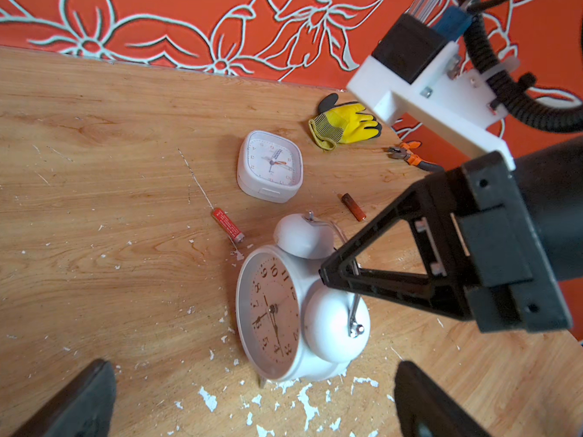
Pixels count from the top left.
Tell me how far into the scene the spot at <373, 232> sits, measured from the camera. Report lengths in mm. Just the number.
177
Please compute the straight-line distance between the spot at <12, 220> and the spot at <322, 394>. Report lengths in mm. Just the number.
338
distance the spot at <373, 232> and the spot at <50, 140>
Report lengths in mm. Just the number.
369
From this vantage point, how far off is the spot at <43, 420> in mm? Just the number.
65
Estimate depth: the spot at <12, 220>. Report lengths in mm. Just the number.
248
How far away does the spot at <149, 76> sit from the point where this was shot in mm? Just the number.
459
